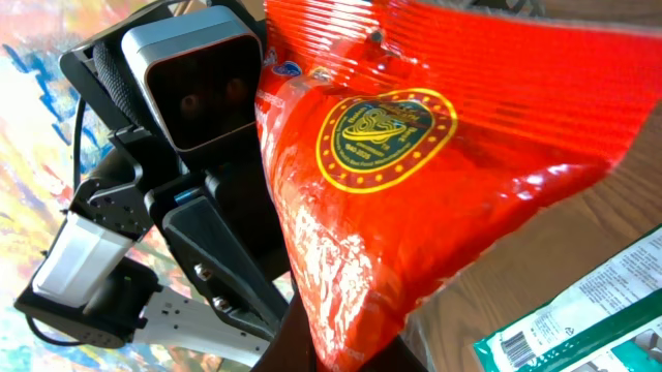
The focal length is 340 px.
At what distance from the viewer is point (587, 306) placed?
0.346m

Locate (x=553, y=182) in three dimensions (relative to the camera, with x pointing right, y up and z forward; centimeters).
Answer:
(4.2, 0.0, 6.2)

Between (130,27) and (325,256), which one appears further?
(130,27)

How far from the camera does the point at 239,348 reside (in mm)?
432

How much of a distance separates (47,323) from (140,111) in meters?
0.302

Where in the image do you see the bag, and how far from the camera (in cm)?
[415,155], 7.4 cm

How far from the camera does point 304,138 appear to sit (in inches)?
3.59

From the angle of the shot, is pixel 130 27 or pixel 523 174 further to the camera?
pixel 130 27

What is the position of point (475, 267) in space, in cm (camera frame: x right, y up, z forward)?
(22.0, -12.3, 49.8)

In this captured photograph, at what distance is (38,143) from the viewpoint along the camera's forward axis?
872mm

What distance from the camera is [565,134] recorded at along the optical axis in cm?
6.7

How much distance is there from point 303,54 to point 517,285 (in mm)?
443

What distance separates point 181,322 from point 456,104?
0.441m

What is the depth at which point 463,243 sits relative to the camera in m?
0.061

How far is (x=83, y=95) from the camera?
0.199 metres

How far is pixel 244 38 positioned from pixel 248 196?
0.069 metres

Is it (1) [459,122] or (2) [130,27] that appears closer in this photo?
(1) [459,122]

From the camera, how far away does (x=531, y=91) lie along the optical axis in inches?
2.90
